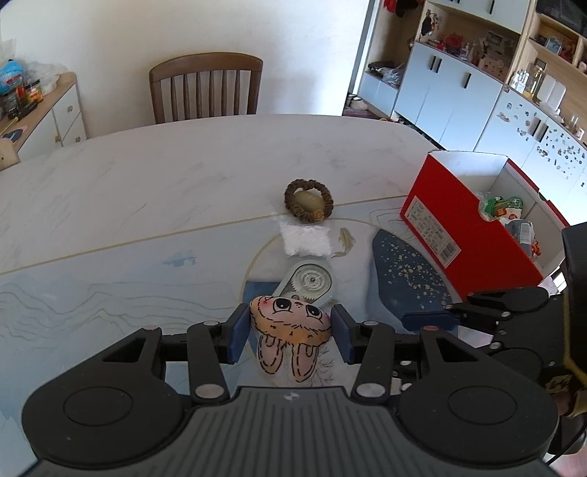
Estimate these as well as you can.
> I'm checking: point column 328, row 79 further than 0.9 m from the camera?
yes
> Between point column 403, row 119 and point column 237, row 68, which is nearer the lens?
Pretty sure it's point column 237, row 68.
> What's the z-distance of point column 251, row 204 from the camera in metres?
It's about 0.349 m away.
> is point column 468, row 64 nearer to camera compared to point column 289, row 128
no
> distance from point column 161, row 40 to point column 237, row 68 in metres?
It's about 0.340 m.
